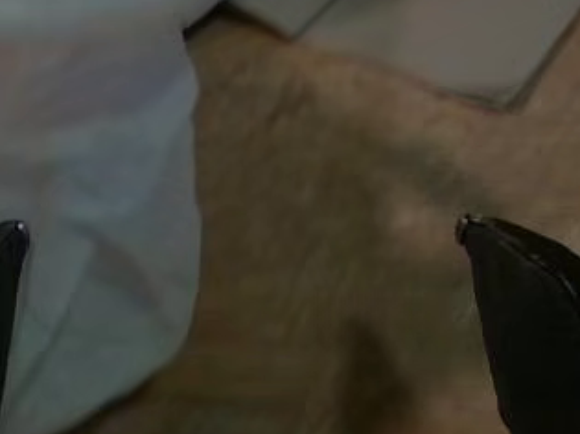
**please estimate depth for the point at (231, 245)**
Roughly 17.3 cm

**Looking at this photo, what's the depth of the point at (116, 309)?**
Roughly 12.5 cm

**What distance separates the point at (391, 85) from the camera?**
Roughly 20.1 cm

